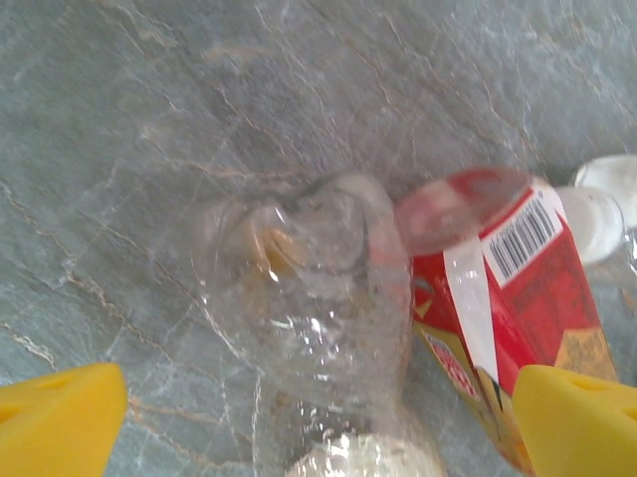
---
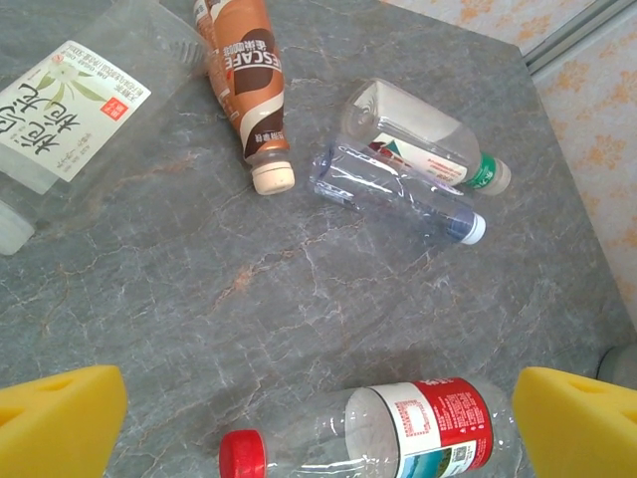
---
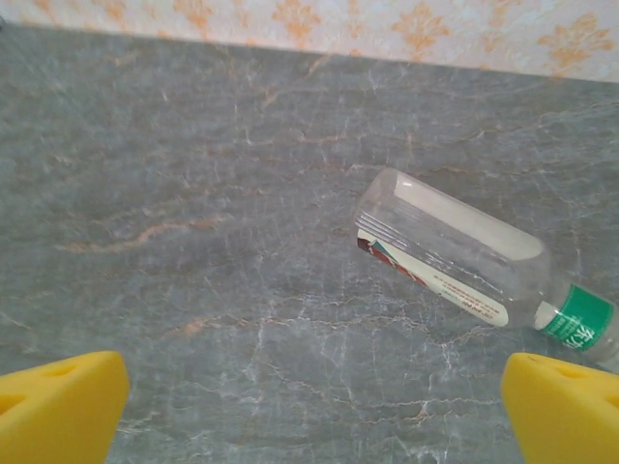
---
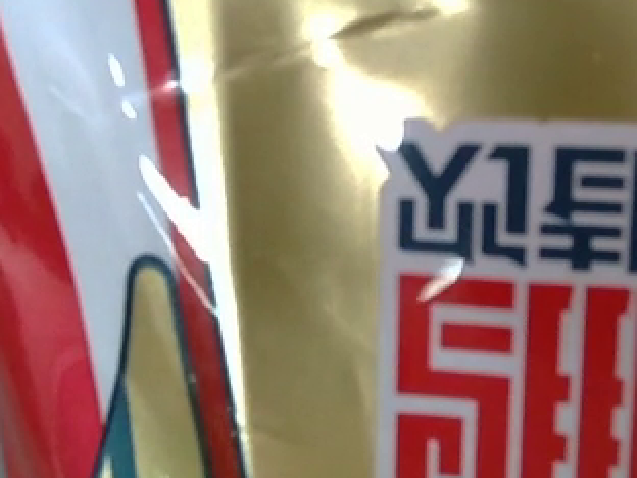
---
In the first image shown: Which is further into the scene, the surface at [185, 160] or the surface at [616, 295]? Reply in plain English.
The surface at [616, 295] is farther.
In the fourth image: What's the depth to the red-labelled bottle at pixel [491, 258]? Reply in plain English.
That's 51 millimeters.
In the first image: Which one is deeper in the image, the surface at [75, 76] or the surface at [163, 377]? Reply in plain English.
Farther: the surface at [163, 377]
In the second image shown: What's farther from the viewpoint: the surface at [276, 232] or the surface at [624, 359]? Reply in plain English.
That's the surface at [624, 359].
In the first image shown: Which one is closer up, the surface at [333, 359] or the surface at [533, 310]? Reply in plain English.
Going with the surface at [333, 359].
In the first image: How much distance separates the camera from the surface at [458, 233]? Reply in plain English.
133 millimeters from the camera.
